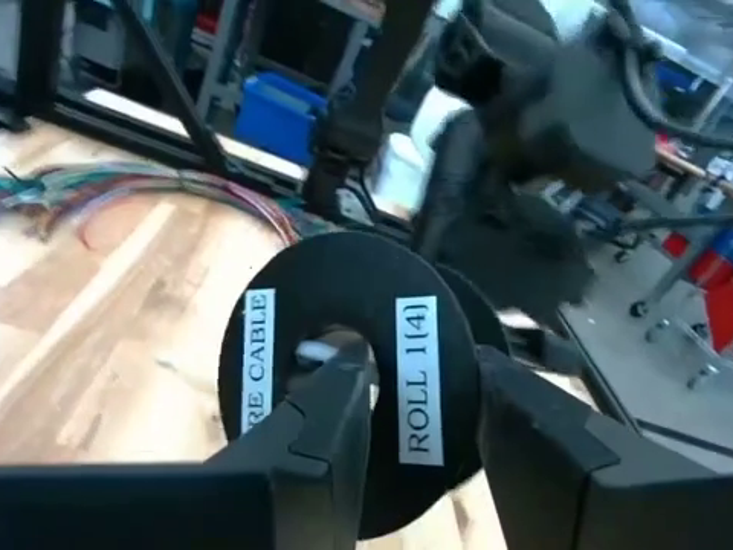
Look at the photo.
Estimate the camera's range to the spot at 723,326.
273.7 centimeters
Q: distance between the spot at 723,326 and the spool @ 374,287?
333.0 centimeters
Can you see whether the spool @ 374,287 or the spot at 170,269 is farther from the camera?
the spot at 170,269
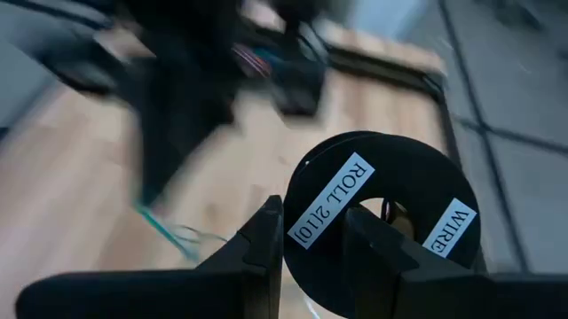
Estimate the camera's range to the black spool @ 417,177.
9.9 centimeters
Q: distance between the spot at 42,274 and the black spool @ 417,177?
43.0 centimeters
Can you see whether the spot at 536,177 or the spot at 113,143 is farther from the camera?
the spot at 536,177
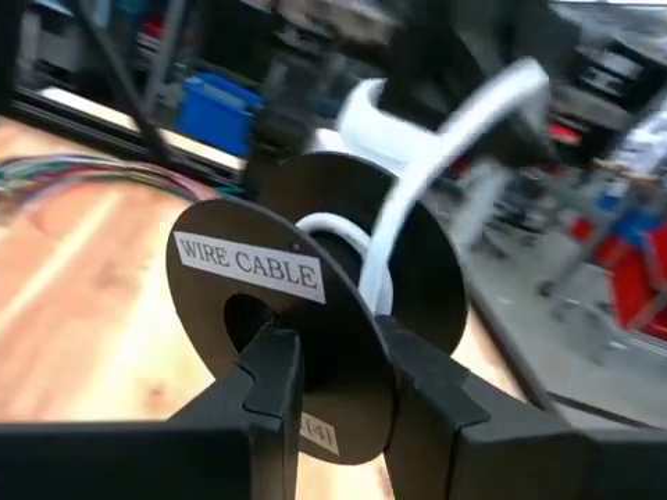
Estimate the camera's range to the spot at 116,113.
70.1 centimeters
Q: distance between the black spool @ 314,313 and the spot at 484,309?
64.3 centimeters
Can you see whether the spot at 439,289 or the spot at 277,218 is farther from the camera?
the spot at 439,289
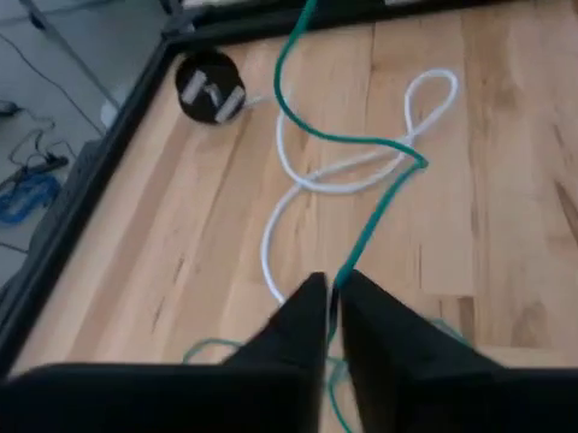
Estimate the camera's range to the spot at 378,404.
7.3 centimeters
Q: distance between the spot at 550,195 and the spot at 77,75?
252.2 centimeters
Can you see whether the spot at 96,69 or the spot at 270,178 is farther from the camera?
the spot at 96,69
